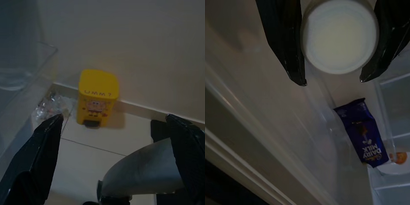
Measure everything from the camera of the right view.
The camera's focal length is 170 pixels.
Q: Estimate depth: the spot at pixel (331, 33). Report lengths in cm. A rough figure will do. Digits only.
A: 7
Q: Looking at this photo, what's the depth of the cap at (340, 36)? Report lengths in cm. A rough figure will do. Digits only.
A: 7
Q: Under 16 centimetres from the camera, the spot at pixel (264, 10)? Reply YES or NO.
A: YES
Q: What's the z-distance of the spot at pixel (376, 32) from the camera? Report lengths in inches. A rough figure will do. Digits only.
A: 3
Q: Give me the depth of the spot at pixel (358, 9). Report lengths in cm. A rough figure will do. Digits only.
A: 7
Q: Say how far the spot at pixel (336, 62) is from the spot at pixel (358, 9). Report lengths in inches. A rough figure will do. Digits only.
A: 1
